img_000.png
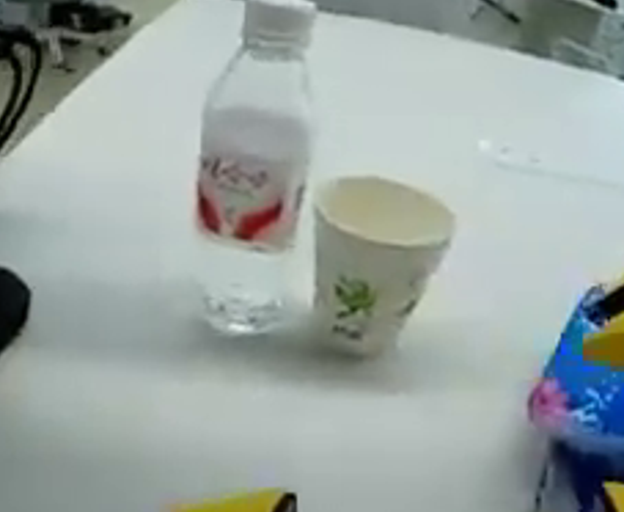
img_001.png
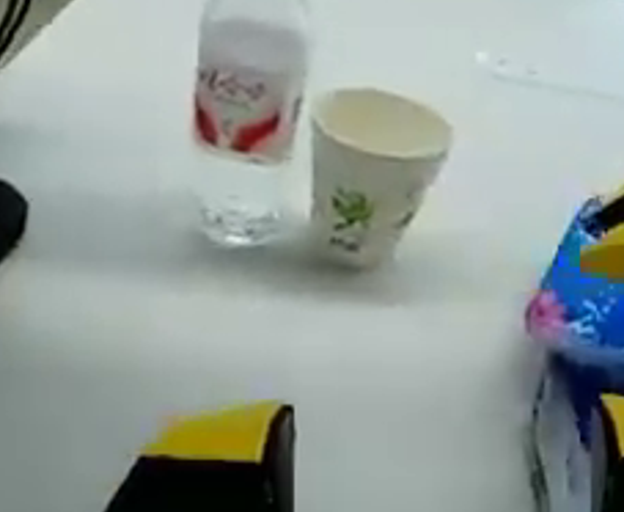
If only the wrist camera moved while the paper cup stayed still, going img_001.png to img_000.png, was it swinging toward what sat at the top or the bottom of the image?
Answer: The top.
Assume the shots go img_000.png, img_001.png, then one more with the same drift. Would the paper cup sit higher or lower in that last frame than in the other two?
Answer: Higher.
